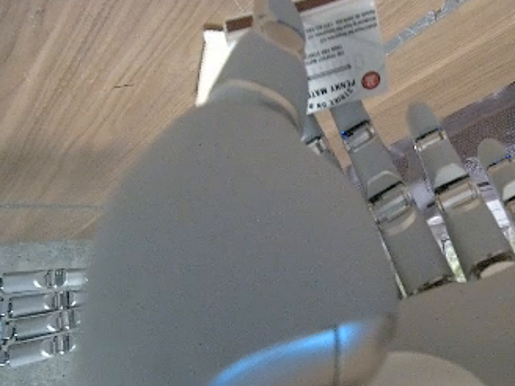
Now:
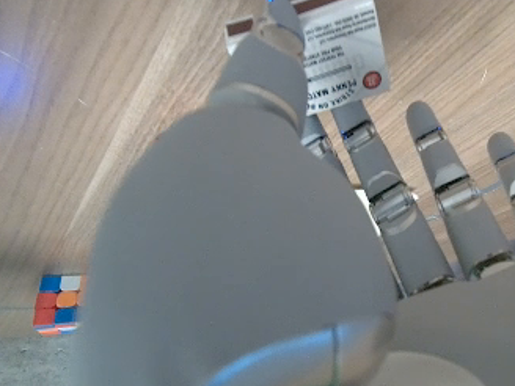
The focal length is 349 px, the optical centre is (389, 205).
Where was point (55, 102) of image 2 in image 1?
out of view
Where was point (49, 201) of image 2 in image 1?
out of view
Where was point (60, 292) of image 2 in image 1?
out of view
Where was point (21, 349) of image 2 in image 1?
out of view
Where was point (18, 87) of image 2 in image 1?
out of view
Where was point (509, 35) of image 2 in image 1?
out of view
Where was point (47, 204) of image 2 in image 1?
out of view
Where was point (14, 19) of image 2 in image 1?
out of view
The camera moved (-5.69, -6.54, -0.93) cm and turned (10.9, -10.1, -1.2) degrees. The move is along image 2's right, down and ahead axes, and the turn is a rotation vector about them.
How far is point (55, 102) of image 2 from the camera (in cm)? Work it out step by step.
Match in image 1: out of view, so can't triangulate
Depth ≈ 20.0 cm
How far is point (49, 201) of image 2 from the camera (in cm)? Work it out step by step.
Match in image 1: out of view, so can't triangulate
Depth ≈ 28.3 cm
